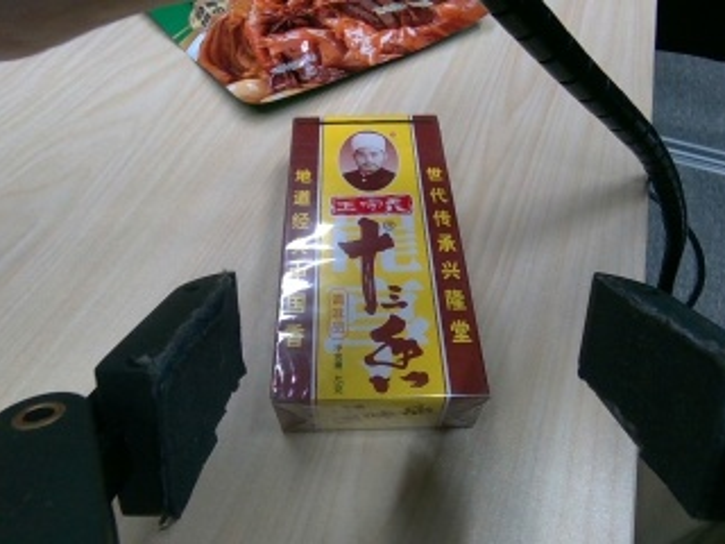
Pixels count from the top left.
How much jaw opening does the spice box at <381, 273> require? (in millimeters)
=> 57 mm
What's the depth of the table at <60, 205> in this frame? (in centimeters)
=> 20.0 cm
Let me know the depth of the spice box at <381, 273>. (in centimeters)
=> 15.3 cm
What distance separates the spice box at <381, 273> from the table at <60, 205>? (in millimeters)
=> 141 mm
